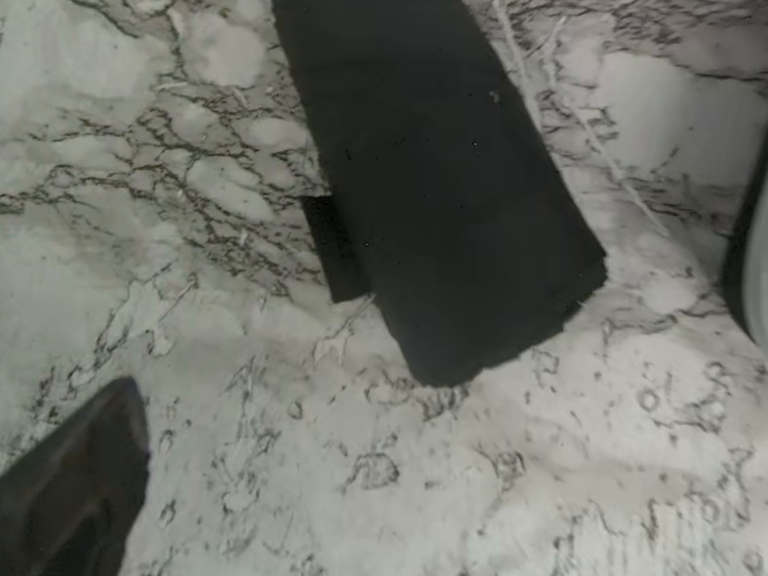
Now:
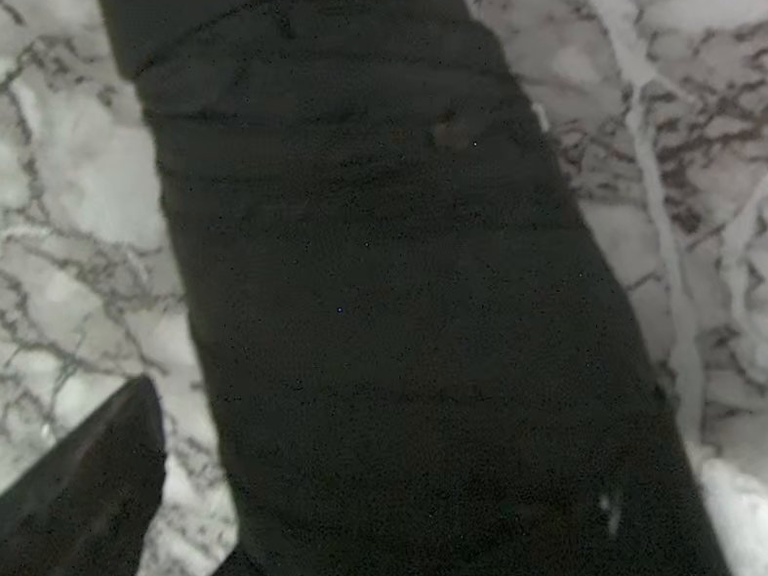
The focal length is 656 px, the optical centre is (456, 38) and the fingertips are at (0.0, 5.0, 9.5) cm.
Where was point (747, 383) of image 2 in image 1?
[560, 114]
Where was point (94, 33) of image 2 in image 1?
out of view
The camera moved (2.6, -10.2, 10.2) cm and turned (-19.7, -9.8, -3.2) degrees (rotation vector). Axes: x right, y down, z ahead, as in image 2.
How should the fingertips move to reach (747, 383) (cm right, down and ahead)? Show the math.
Same point in image 1: (560, 114)
Lens distortion: small
Without the rotation = (560, 114) rotated by (19.7, 9.8, 3.2) degrees = (685, -107)
Parallax in y = -107 - 383 = -490 px
Pixels from centre = -107 - 38 = -145 px
Depth = (focal length · move down - pixels from centre · move ahead) / parallax = (656 · (-10.2) - (-145) · 10.2) / (-490) = (-6691.2 - (-1479)) / (-490) = -5212.2 / (-490) = 10.6 cm
Right of the camera ≈ 4.7 cm
Down from the camera ≈ 5.2 cm
Offset = (right, down, depth) - fingertips = (4.7, 5.2, 10.6) - (0.0, 5.0, 9.5) = (4.7, 0.2, 1.1) cm
Would closing now pinch that exact spot? maybe
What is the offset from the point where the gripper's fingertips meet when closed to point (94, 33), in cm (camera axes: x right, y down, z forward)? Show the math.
Same point in image 1: out of view, so can't triangulate
Depth ≈ 12.5 cm
Right of the camera = (x - centre x) · depth / focal length = (94 - 456) · 12.5 / 656 = -6.9 cm
Down from the camera = (y - centre y) · depth / focal length = (33 - 38) · 12.5 / 656 = -0.1 cm
Offset = (right, down, depth) - fingertips = (-6.9, -0.1, 12.5) - (0.0, 5.0, 9.5) = (-6.9, -5.1, 3.0) cm
Would closing now pinch that exact spot? no
